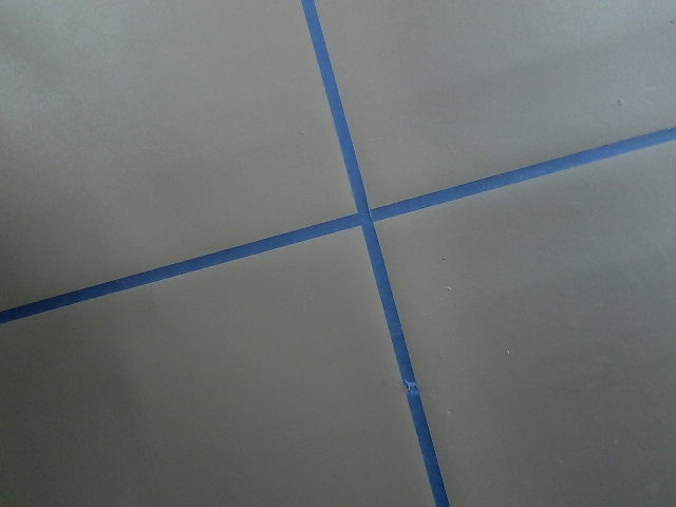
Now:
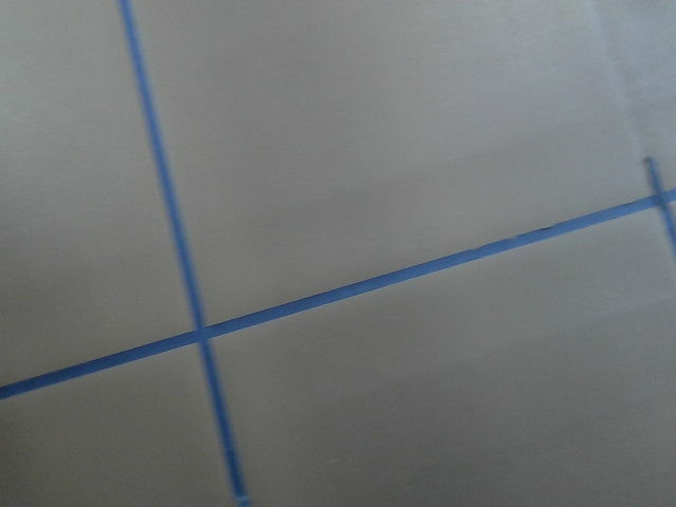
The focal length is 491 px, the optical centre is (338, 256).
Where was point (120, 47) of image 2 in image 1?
out of view
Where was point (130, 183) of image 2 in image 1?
[291, 59]
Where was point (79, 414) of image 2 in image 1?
[245, 294]
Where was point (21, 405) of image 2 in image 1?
[188, 284]
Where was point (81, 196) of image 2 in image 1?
[241, 75]
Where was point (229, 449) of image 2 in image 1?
[396, 334]
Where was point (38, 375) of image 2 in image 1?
[204, 255]
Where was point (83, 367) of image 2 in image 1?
[248, 248]
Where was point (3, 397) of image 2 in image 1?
[171, 276]
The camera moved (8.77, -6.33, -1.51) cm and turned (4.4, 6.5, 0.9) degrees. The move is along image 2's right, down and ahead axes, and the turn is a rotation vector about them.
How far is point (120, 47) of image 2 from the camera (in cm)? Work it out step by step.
Match in image 1: out of view, so can't triangulate
Depth ≈ 41.7 cm
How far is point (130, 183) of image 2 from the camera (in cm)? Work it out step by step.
Match in image 1: (291, 59)
Lens distortion: small
Corrected for the turn = (291, 59) rotated by (-4.4, -6.5, -0.9) degrees = (233, 100)
Parallax in x = 233 - 130 = 103 px
Pixels from centre = 233 - 338 = -105 px
Depth = (focal length × move right - pixels from centre × move ahead) / parallax = (491 × 8.77 - (-105) × (-1.51)) / 103 = (4306.07 - 158.55) / 103 = 4147.52 / 103 = 40.3 cm
